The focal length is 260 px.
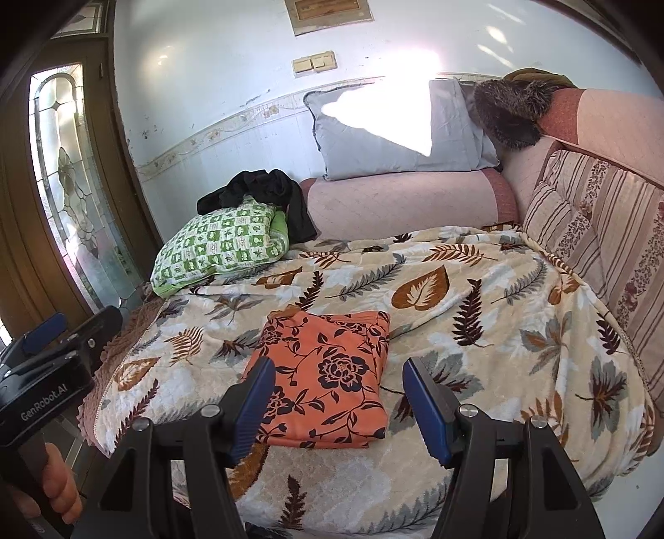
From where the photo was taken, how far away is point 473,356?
1.260 ft

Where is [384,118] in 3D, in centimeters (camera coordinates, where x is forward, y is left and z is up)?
(72.2, -16.8, 60.1)

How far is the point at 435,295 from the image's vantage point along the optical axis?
21.42 inches

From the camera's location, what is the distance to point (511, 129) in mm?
617

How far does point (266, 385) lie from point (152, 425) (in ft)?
0.184

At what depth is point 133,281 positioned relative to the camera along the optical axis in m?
0.992

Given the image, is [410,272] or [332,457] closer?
[332,457]

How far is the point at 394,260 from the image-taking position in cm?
68.4

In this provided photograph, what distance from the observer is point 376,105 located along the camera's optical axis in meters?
0.710

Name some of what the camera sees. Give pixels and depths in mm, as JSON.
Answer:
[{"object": "leaf-patterned blanket", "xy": [477, 332], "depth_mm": 423}]

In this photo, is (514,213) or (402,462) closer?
(402,462)

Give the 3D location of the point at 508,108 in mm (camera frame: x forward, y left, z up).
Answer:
(560, -604, 644)

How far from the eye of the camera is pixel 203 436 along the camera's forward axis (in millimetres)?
64

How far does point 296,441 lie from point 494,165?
3.442 feet

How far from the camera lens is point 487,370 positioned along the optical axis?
352 mm

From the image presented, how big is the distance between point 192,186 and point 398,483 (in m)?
1.390

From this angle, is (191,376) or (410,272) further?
(410,272)

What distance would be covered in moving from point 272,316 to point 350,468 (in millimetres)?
346
